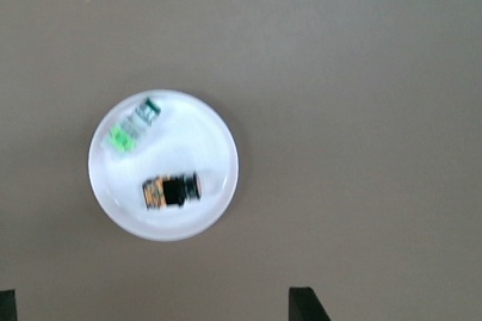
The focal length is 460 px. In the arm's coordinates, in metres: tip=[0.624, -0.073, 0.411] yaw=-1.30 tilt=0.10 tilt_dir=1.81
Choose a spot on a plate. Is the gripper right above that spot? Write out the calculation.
Plate: pixel (189, 140)
Where the gripper would land: (203, 140)
Offset right in the picture ≈ -0.018 m
Offset up in the picture ≈ 0.000 m
Picture right, in the arm's axes = (cos(yaw), sin(yaw)) = (cos(-1.30), sin(-1.30)) = (0.267, -0.964)
Picture up, in the arm's axes = (-sin(yaw), cos(yaw)) = (0.964, 0.267)
Move = offset right × picture right + offset up × picture up = -0.018 × (0.267, -0.964) + 0.000 × (0.964, 0.267) = (-0.005, 0.017) m
Goal = tip + move = (0.624, -0.073) + (-0.005, 0.017) = (0.619, -0.056) m
Length of the move = √((-0.005)² + 0.017²) = 0.018 m
Lined up (within 0.02 m)? 0.018 < 0.02, so yes
